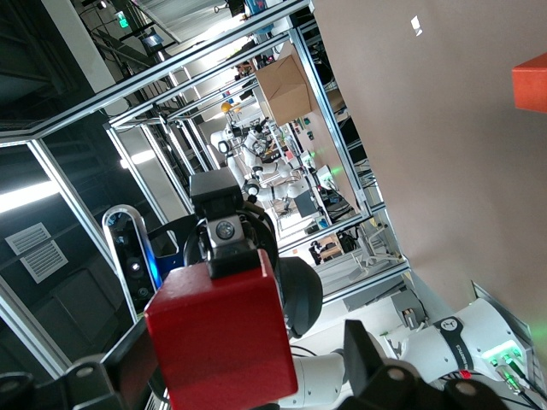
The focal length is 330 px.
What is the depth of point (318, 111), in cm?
199.9
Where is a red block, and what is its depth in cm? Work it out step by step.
Location: (217, 330)
Edge pixels: (156, 351), (284, 323)
Apparent span = sqrt((284 - 156)^2 + (351 - 323)^2) = 131 px
True span ≈ 4.8 cm
Depth = focal length * true span / apparent span = 330 * 4.8 / 131 = 12.1 cm
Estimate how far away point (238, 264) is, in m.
0.14
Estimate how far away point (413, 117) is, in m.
0.78
